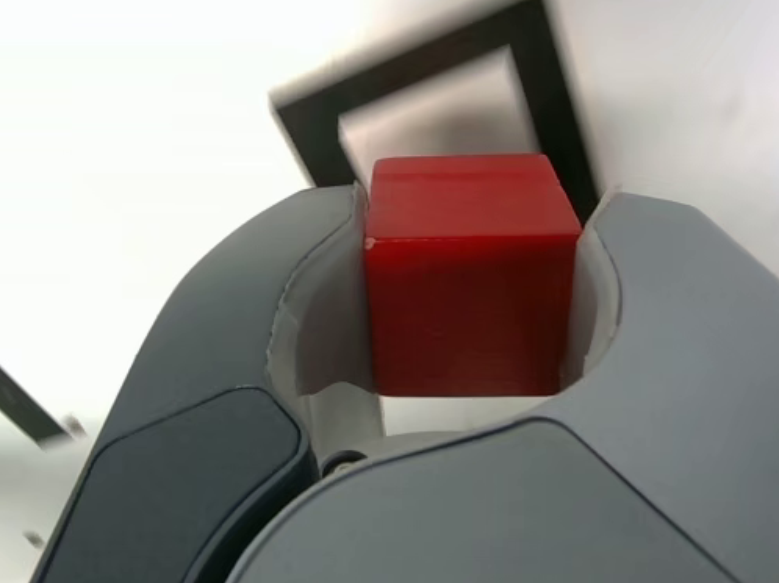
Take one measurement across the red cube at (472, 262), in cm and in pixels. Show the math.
Actual span ≈ 5.3 cm
Edge pixels: (472, 157), (472, 394)
Apparent span = 394 - 157 = 237 px
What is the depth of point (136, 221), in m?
0.236
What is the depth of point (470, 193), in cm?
12.4
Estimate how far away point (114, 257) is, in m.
0.244
